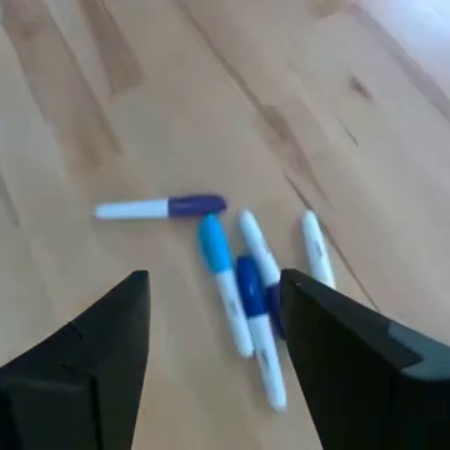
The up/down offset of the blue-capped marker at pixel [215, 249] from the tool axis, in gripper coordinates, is 0.047 m down.
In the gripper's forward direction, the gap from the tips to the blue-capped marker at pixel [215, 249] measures 0.135 m.
